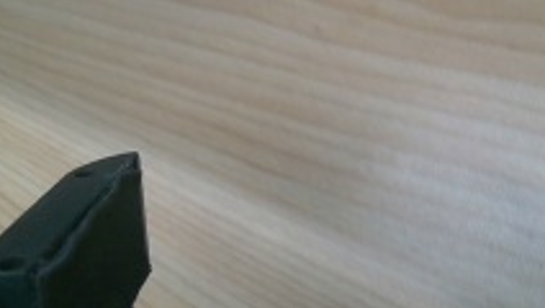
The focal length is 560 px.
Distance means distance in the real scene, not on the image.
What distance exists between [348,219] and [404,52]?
0.179 feet

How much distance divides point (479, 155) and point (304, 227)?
48mm

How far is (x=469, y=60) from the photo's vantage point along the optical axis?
15.5cm

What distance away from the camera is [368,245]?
13.2 cm

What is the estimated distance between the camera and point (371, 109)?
152 mm

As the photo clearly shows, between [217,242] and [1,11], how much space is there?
118 millimetres

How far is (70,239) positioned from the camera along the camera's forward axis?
0.073 metres

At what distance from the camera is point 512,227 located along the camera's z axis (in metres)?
0.129

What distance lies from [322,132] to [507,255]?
5.6 cm

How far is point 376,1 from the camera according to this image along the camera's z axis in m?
0.171

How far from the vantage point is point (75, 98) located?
0.168m

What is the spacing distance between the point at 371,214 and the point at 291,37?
0.062 meters

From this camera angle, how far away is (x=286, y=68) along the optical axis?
163 mm

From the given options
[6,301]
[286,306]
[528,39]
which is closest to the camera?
[6,301]

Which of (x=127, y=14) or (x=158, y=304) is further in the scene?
(x=127, y=14)

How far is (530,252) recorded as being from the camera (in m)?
0.126

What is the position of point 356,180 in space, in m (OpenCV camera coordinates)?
(0.021, 0.007, 0.141)

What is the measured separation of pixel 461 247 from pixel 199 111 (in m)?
0.079

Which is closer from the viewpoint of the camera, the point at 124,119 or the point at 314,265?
the point at 314,265

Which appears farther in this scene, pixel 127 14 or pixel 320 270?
pixel 127 14

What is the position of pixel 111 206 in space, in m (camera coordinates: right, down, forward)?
(-0.023, 0.008, 0.083)

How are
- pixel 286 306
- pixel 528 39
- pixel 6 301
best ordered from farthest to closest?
pixel 528 39 > pixel 286 306 > pixel 6 301

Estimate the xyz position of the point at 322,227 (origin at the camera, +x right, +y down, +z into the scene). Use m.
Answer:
(0.012, 0.018, 0.136)
